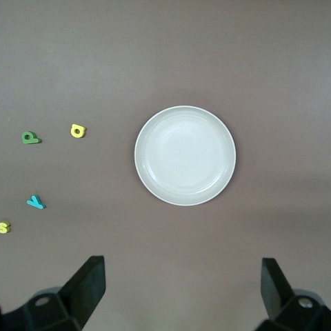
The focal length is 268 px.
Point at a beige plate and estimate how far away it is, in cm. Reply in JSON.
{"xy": [185, 155], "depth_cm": 54.3}
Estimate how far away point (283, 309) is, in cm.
10.6
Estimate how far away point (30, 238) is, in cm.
58.4
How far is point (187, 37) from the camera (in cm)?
50.4
